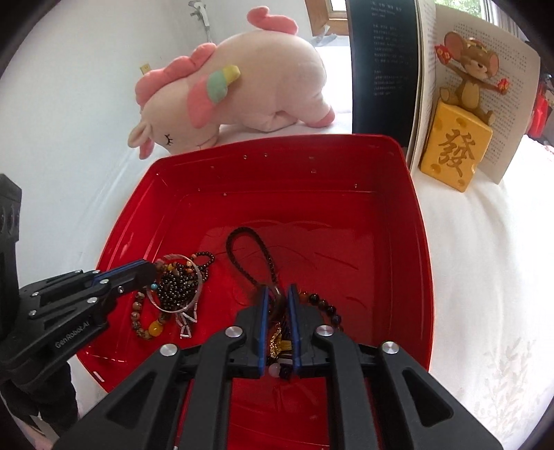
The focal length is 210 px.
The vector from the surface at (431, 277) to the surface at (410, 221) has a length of 4.1 centimetres.
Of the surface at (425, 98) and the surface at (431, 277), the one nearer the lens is the surface at (431, 277).
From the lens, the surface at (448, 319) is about 11.4 centimetres away.
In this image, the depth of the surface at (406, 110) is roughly 16.6 centimetres.
